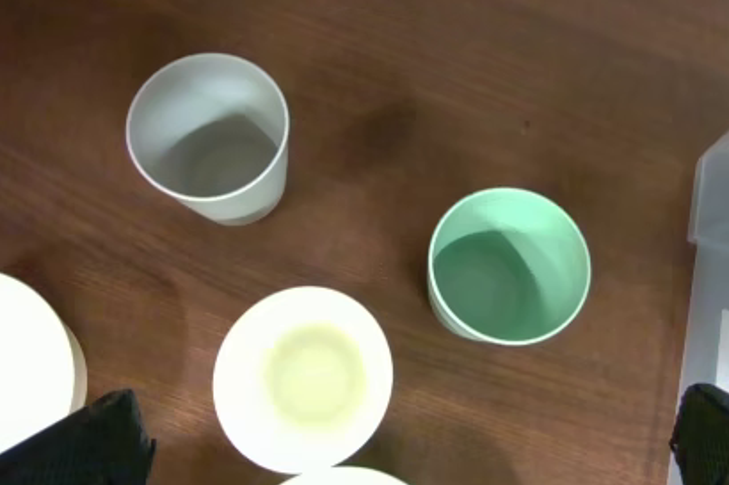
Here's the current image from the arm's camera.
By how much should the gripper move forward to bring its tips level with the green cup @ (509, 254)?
Close to 23.2 cm.
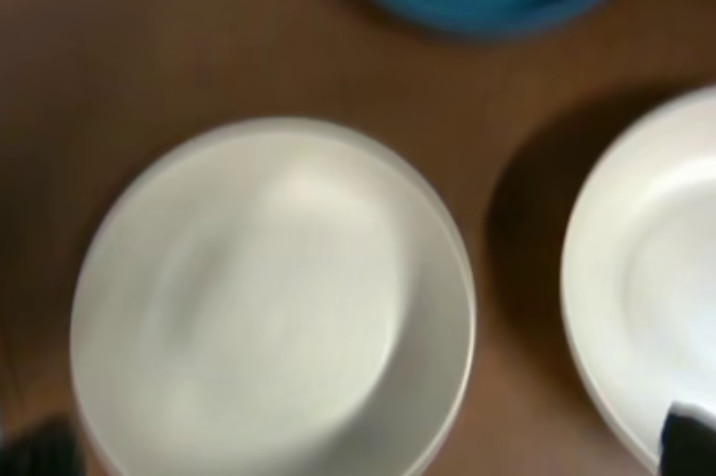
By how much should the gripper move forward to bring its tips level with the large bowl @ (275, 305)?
Close to 20.8 cm.
